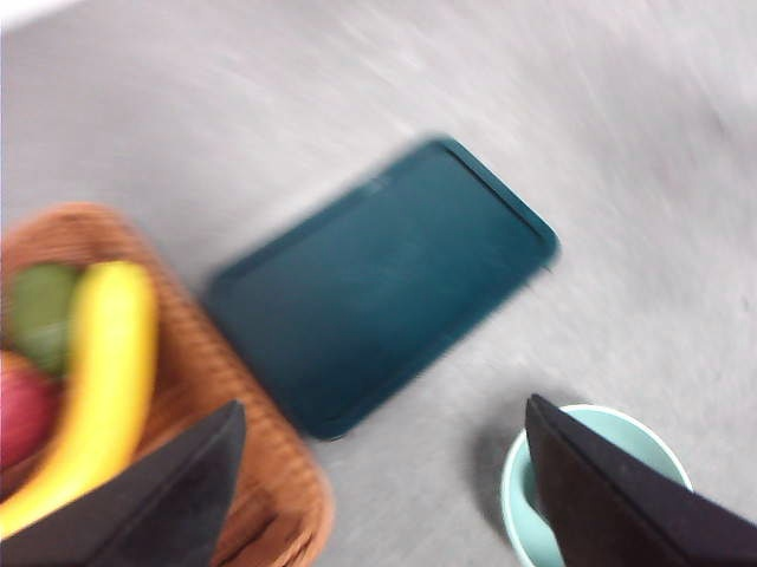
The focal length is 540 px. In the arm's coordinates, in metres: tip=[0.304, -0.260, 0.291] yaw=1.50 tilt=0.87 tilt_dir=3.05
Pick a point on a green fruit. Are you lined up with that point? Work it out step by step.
Green fruit: at (40, 288)
Spot straight below the gripper: (380, 530)
Error right in the picture ≈ -0.222 m
Error up in the picture ≈ 0.136 m
Picture right, in the arm's axes = (cos(yaw), sin(yaw)) = (cos(1.50), sin(1.50)) = (0.071, 0.997)
Picture up, in the arm's axes = (-sin(yaw), cos(yaw)) = (-0.997, 0.071)
Move = error right × picture right + error up × picture up = -0.222 × (0.071, 0.997) + 0.136 × (-0.997, 0.071) = (-0.151, -0.212) m
Goal = tip + move = (0.304, -0.260) + (-0.151, -0.212) = (0.153, -0.472) m
Length of the move = √((-0.151)² + (-0.212)²) = 0.260 m
Lined up (within 0.02 m)? 0.260 ≥ 0.02, so no
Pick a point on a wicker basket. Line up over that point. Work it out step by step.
Wicker basket: at (277, 526)
Spot straight below the gripper: (380, 530)
Error right in the picture ≈ -0.063 m
Error up in the picture ≈ 0.000 m
Picture right, in the arm's axes = (cos(yaw), sin(yaw)) = (cos(1.50), sin(1.50)) = (0.071, 0.997)
Picture up, in the arm's axes = (-sin(yaw), cos(yaw)) = (-0.997, 0.071)
Move = error right × picture right + error up × picture up = -0.063 × (0.071, 0.997) + 0.000 × (-0.997, 0.071) = (-0.004, -0.063) m
Goal = tip + move = (0.304, -0.260) + (-0.004, -0.063) = (0.300, -0.323) m
Length of the move = √((-0.004)² + (-0.063)²) = 0.063 m
Lined up to begin with (within 0.02 m)? 0.063 ≥ 0.02, so no
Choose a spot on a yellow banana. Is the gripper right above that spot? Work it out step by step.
Yellow banana: at (114, 337)
Spot straight below the gripper: (380, 530)
Error right in the picture ≈ -0.169 m
Error up in the picture ≈ 0.104 m
Picture right, in the arm's axes = (cos(yaw), sin(yaw)) = (cos(1.50), sin(1.50)) = (0.071, 0.997)
Picture up, in the arm's axes = (-sin(yaw), cos(yaw)) = (-0.997, 0.071)
Move = error right × picture right + error up × picture up = -0.169 × (0.071, 0.997) + 0.104 × (-0.997, 0.071) = (-0.116, -0.161) m
Goal = tip + move = (0.304, -0.260) + (-0.116, -0.161) = (0.188, -0.421) m
Length of the move = √((-0.116)² + (-0.161)²) = 0.198 m
Lined up (within 0.02 m)? 0.198 ≥ 0.02, so no
